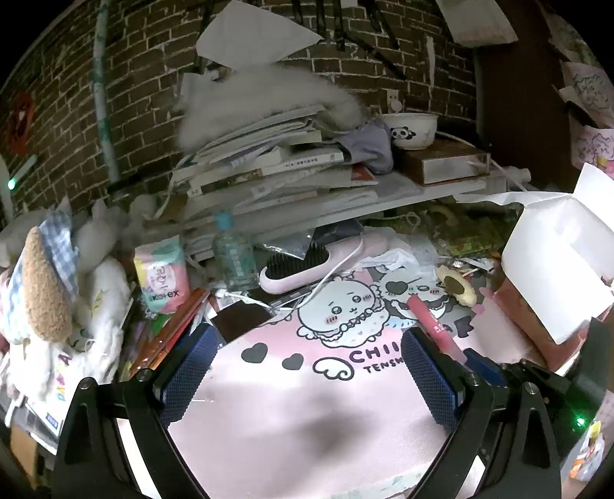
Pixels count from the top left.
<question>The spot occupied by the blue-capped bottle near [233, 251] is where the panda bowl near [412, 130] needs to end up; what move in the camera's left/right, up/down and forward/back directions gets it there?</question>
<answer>26.7 centimetres to the left, 20.3 centimetres down and 2.5 centimetres back</answer>
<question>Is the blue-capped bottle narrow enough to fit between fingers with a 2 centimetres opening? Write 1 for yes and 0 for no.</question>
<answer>0</answer>
